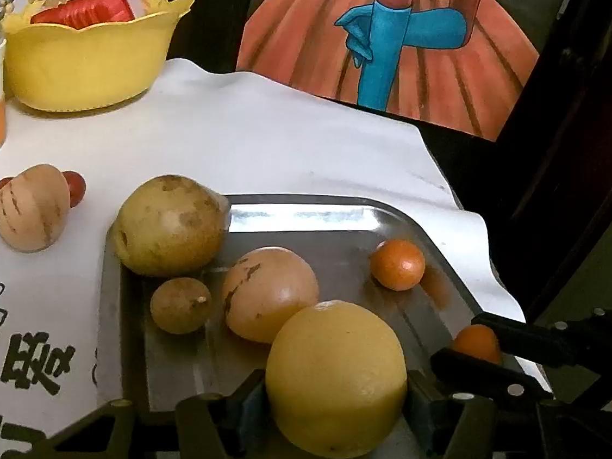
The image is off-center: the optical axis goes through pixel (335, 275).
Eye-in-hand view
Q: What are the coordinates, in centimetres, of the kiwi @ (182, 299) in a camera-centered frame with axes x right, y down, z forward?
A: (-6.8, 0.8, 17.1)
